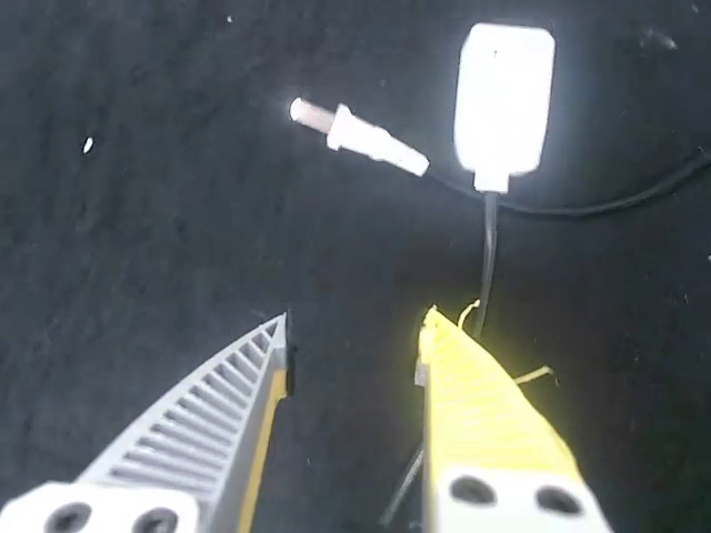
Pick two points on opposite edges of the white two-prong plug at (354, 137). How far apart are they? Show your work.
Actual size ≈ 5.9 cm
Edge pixels: (293, 100), (418, 176)
Apparent size = √((418 - 293)² + (176 - 100)²) = 146 px
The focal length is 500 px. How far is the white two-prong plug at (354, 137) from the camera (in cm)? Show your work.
Depth = focal length × actual size / apparent size = 500 × 5.9 / 146 = 20.2 cm
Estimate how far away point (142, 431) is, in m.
0.09
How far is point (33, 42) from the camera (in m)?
0.20
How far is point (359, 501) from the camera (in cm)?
19.4
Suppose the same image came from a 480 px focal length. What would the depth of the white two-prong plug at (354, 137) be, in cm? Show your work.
Depth = focal length × actual size / apparent size = 480 × 5.9 / 146 = 19.4 cm
